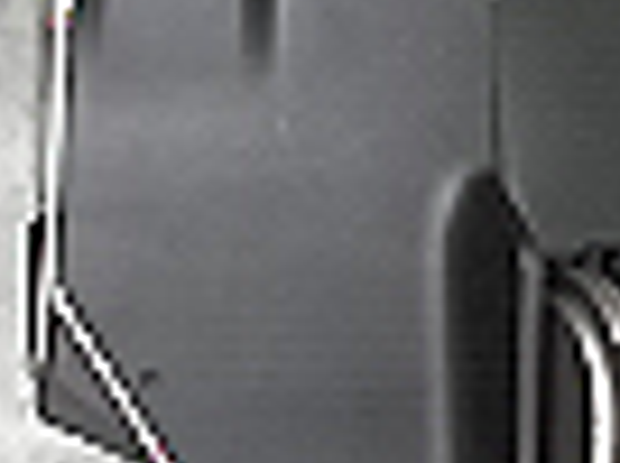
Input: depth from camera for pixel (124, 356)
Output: Around 41.9cm.
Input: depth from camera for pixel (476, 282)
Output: Around 43.3cm.
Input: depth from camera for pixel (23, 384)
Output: Around 72.7cm.
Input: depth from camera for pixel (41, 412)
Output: Around 49.8cm.
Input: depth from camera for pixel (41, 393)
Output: Around 48.1cm.
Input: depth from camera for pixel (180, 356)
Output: Around 42.1cm.
